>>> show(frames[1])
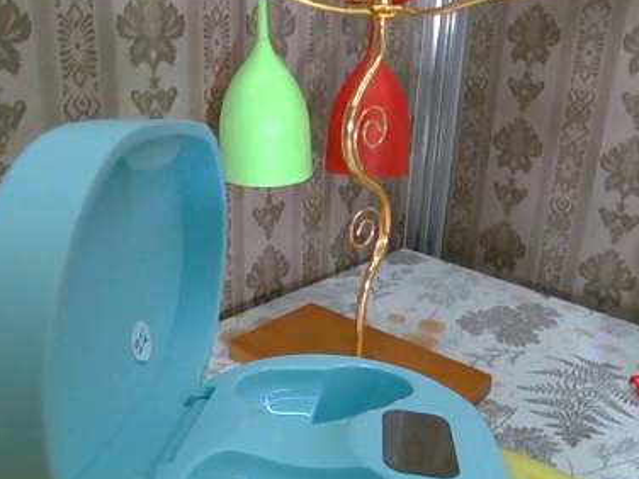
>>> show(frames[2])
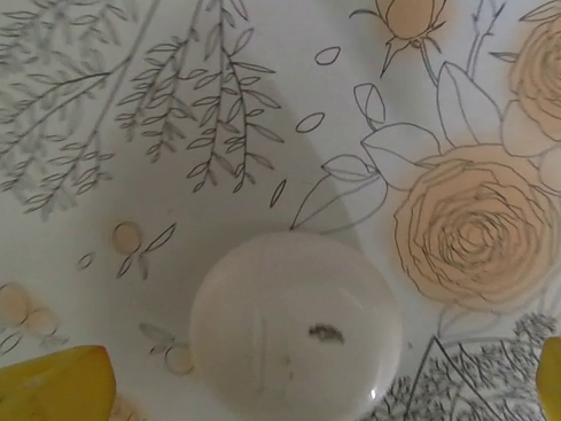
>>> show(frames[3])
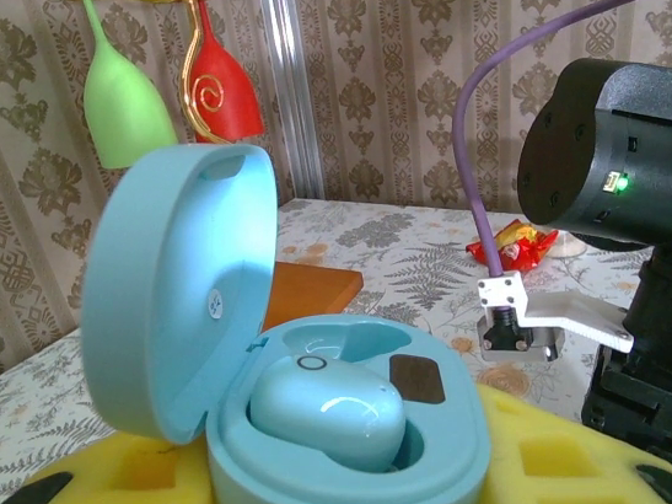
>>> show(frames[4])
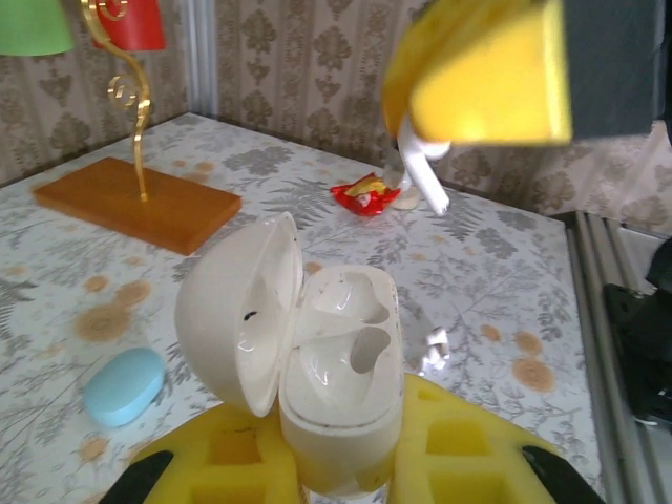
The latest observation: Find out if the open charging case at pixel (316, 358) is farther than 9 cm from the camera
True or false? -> false
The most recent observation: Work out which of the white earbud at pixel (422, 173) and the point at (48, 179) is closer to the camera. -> the white earbud at pixel (422, 173)
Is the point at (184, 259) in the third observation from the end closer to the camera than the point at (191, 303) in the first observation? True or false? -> false
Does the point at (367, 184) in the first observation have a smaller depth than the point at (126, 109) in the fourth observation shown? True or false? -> true
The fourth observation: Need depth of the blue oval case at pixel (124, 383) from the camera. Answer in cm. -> about 29.4 cm
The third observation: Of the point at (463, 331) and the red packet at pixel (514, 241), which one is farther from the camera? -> the red packet at pixel (514, 241)
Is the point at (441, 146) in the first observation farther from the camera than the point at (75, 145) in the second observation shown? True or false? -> true
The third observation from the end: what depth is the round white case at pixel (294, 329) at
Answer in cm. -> about 9.5 cm
